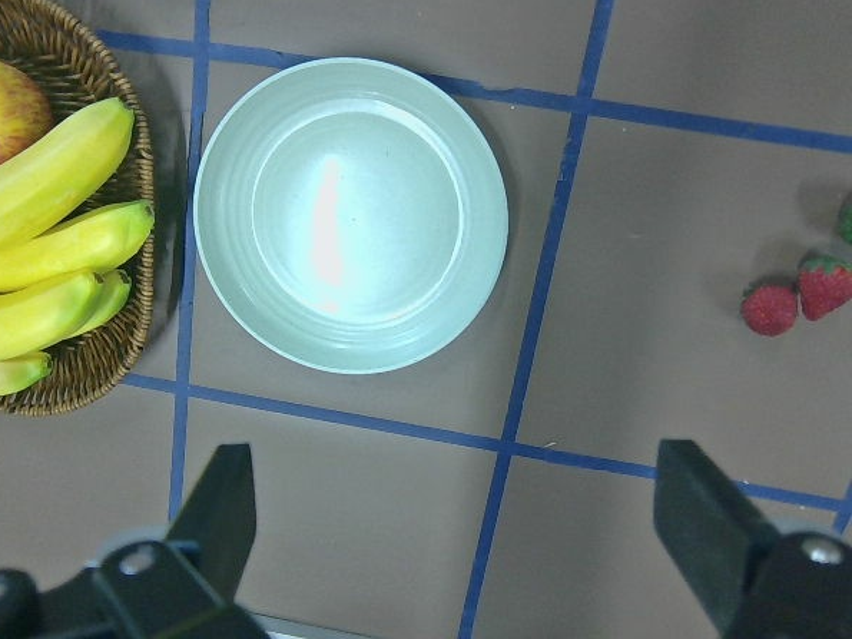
The move that takes the tool tip to the plate at <351, 212>, in its own frame, is 5.2 cm left, 3.3 cm up and 28.5 cm forward.
Moving straight along its axis, the tool tip reaches the level of the strawberry at <825, 277> after 24.8 cm.
With the gripper as reference, the strawberry at <825, 277> sits to the right.
